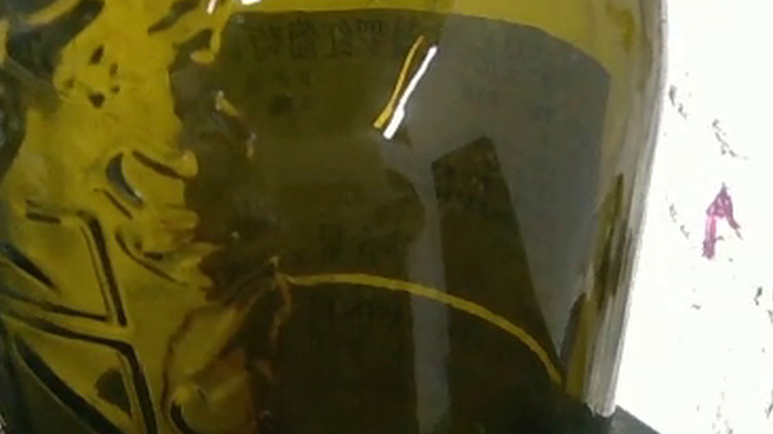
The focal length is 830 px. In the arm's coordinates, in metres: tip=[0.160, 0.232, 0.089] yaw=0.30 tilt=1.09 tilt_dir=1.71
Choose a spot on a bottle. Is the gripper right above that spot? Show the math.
Bottle: pixel (274, 72)
Where the gripper would land: (336, 398)
Offset right in the image ≈ -0.027 m
Offset up in the image ≈ 0.016 m
Image right, in the arm's axes = (cos(yaw), sin(yaw)) = (cos(0.30), sin(0.30)) = (0.955, 0.296)
Image up, in the arm's axes = (-sin(yaw), cos(yaw)) = (-0.296, 0.955)
Move = offset right × image right + offset up × image up = -0.027 × (0.955, 0.296) + 0.016 × (-0.296, 0.955) = (-0.031, 0.007) m
Target = tip + move = (0.160, 0.232) + (-0.031, 0.007) = (0.129, 0.239) m
Length of the move = √((-0.031)² + 0.007²) = 0.032 m
Lined up (within 0.02 m)? 0.032 ≥ 0.02, so no
